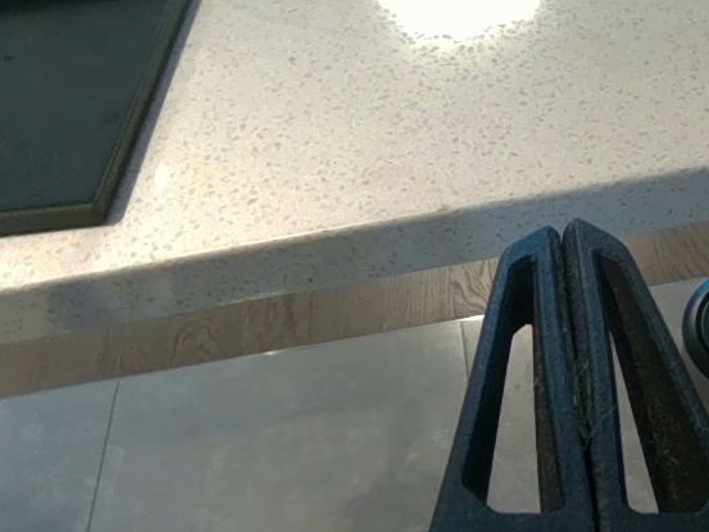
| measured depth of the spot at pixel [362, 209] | 40cm |
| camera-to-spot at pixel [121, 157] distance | 46cm |
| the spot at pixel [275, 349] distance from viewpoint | 144cm |
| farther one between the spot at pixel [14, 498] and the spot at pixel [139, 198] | the spot at pixel [14, 498] |
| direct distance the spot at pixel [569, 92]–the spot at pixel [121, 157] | 24cm |
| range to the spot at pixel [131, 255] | 42cm |
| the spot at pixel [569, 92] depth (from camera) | 42cm |
